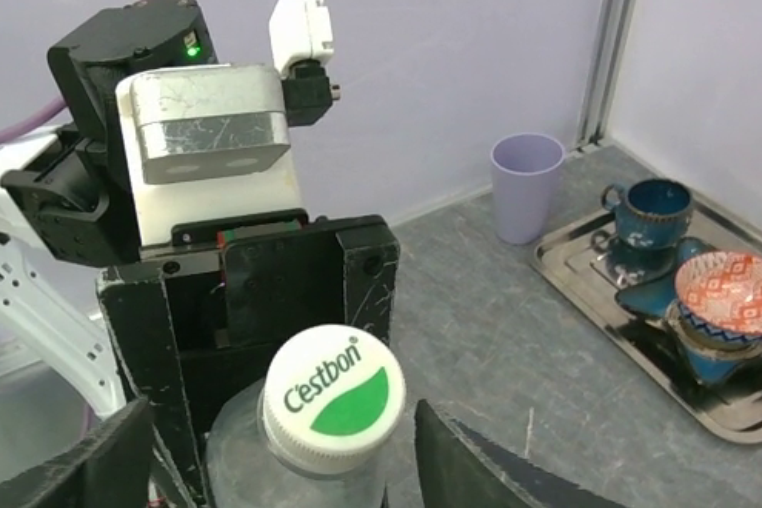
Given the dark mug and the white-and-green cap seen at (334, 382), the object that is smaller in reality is the white-and-green cap.
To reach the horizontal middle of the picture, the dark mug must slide left.
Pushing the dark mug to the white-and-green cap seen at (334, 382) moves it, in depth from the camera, closer
